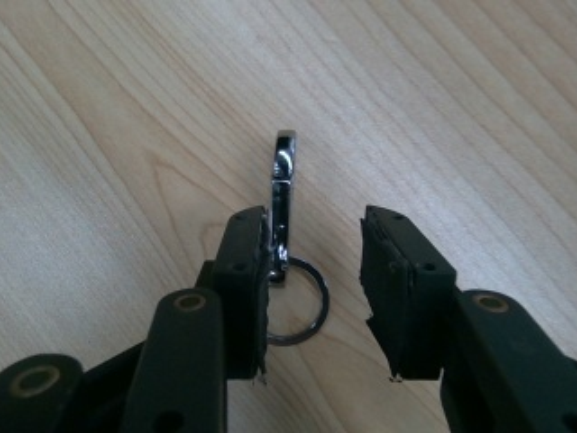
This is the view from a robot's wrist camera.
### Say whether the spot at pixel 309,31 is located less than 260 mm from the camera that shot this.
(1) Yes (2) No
(1) Yes

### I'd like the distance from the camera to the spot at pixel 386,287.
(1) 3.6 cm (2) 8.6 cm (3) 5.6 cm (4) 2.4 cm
(2) 8.6 cm

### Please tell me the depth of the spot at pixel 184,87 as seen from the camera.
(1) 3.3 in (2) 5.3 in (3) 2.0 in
(2) 5.3 in

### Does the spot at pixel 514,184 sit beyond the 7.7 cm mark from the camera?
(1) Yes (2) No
(1) Yes

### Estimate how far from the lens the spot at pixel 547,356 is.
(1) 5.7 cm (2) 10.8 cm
(1) 5.7 cm

